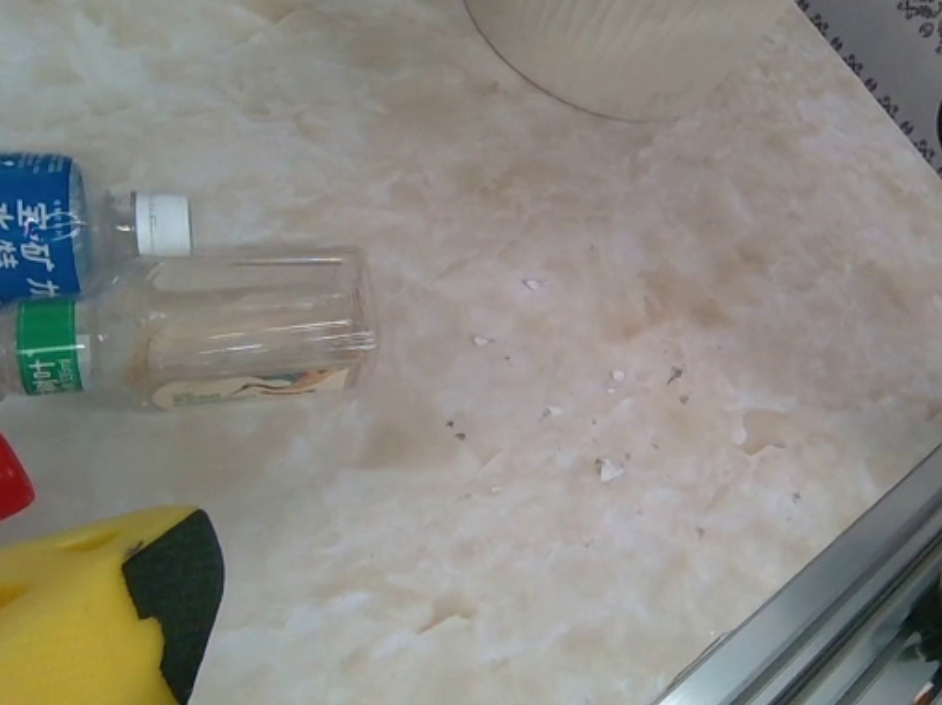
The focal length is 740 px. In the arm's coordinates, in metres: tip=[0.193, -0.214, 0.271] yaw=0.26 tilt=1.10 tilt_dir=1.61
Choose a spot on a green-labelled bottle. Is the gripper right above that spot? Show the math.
Green-labelled bottle: pixel (235, 332)
Going straight down, the gripper lands at: (317, 699)
Offset right in the image ≈ -0.069 m
Offset up in the image ≈ 0.147 m
Image right, in the arm's axes = (cos(yaw), sin(yaw)) = (cos(0.26), sin(0.26)) = (0.966, 0.257)
Image up, in the arm's axes = (-sin(yaw), cos(yaw)) = (-0.257, 0.966)
Move = offset right × image right + offset up × image up = -0.069 × (0.966, 0.257) + 0.147 × (-0.257, 0.966) = (-0.104, 0.124) m
Goal = tip + move = (0.193, -0.214) + (-0.104, 0.124) = (0.089, -0.090) m
Length of the move = √((-0.104)² + 0.124²) = 0.162 m
Lined up (within 0.02 m)? 0.162 ≥ 0.02, so no
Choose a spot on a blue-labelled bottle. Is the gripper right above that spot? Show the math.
Blue-labelled bottle: pixel (40, 248)
Going straight down, the gripper lands at: (317, 699)
Offset right in the image ≈ -0.142 m
Offset up in the image ≈ 0.143 m
Image right, in the arm's axes = (cos(yaw), sin(yaw)) = (cos(0.26), sin(0.26)) = (0.966, 0.257)
Image up, in the arm's axes = (-sin(yaw), cos(yaw)) = (-0.257, 0.966)
Move = offset right × image right + offset up × image up = -0.142 × (0.966, 0.257) + 0.143 × (-0.257, 0.966) = (-0.174, 0.102) m
Goal = tip + move = (0.193, -0.214) + (-0.174, 0.102) = (0.019, -0.112) m
Length of the move = √((-0.174)² + 0.102²) = 0.202 m
Lined up (within 0.02 m)? 0.202 ≥ 0.02, so no
